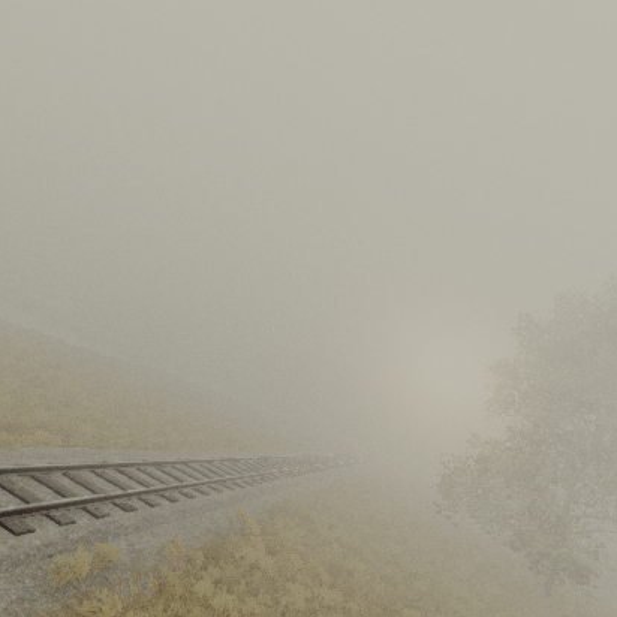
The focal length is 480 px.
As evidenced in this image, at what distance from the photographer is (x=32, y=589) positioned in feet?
23.2

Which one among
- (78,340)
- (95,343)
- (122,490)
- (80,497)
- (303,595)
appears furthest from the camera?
(95,343)

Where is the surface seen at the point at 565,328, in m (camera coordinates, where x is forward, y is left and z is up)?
(30.56, -16.40, -1.37)

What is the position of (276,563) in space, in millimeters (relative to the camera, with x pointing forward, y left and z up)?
(12462, 839, -6680)

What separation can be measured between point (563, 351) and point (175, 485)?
2151 cm

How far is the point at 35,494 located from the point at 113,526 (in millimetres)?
1674

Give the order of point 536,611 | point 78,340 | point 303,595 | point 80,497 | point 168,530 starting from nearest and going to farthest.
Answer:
1. point 80,497
2. point 303,595
3. point 168,530
4. point 536,611
5. point 78,340

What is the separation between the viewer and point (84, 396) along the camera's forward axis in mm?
23007

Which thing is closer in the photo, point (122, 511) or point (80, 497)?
point (80, 497)

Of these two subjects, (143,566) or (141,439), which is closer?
(143,566)

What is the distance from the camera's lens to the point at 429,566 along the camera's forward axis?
20.2 metres

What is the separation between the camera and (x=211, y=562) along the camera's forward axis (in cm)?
1129

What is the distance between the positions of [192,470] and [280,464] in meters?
10.9

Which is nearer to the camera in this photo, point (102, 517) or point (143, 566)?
point (143, 566)

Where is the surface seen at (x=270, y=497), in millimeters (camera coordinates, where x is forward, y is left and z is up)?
(19266, 1537, -7672)

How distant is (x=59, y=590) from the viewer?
7.36 m

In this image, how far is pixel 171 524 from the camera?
1188 cm
